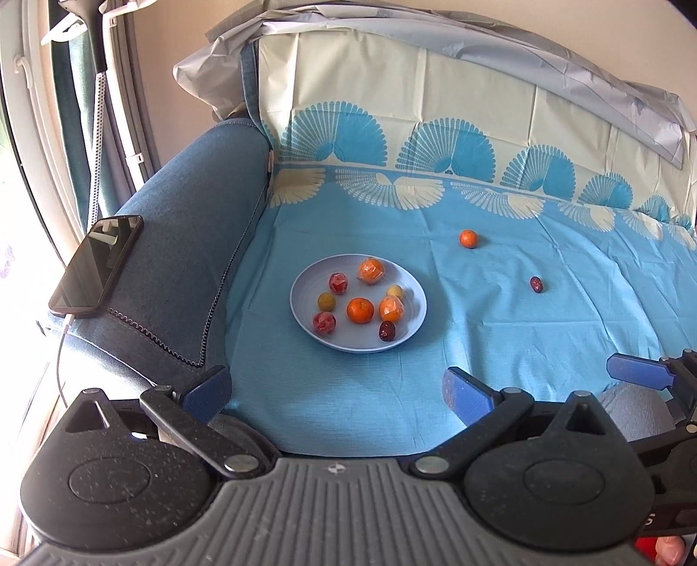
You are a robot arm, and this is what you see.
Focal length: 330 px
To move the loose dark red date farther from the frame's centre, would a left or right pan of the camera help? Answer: left
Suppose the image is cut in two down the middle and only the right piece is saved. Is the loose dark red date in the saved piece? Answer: yes
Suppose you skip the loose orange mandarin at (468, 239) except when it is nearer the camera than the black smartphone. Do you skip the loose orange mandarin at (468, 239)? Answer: yes
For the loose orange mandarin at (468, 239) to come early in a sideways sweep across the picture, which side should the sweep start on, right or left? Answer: right
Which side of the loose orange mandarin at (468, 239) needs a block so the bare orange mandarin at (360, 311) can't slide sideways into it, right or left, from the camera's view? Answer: left
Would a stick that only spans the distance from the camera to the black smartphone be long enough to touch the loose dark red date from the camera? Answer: no
